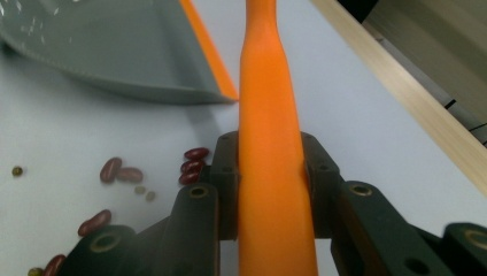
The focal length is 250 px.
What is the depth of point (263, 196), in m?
0.075
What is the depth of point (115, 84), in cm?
15.6
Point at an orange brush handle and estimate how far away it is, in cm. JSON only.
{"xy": [276, 236], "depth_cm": 6.9}
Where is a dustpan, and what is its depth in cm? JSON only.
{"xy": [131, 45], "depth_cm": 21.2}
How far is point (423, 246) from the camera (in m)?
0.049
